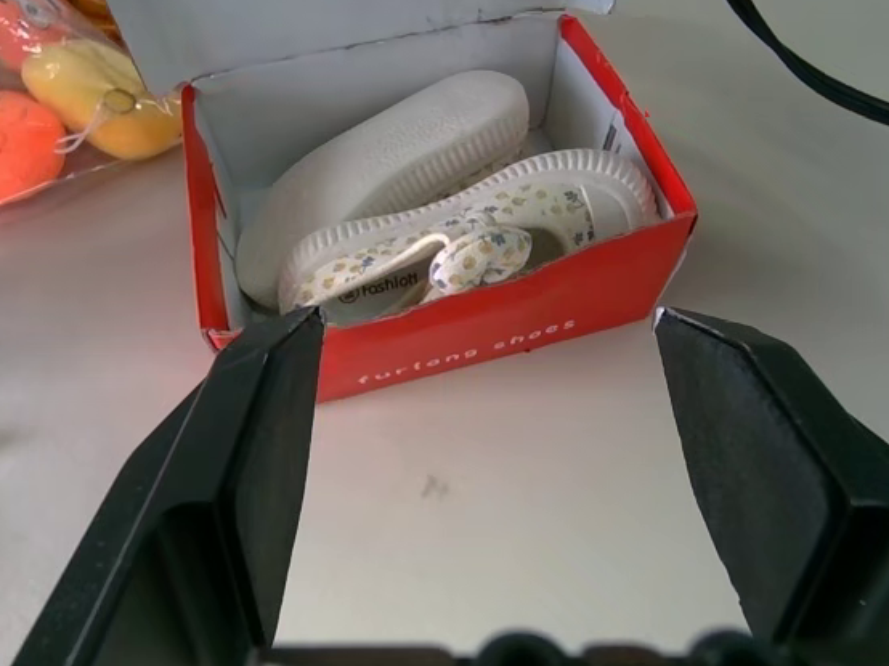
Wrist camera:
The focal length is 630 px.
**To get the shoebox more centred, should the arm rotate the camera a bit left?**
Yes.

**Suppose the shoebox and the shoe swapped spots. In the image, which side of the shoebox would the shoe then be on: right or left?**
Left.

